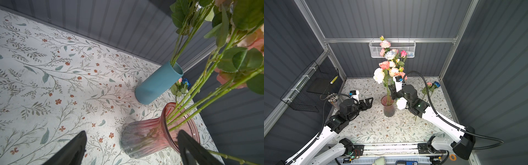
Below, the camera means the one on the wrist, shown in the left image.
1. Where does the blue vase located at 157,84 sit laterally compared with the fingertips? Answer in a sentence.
I need to move sideways to line up with the blue vase located at 157,84, and the move is 9.8 centimeters right.
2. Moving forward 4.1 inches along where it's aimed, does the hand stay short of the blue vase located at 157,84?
Yes
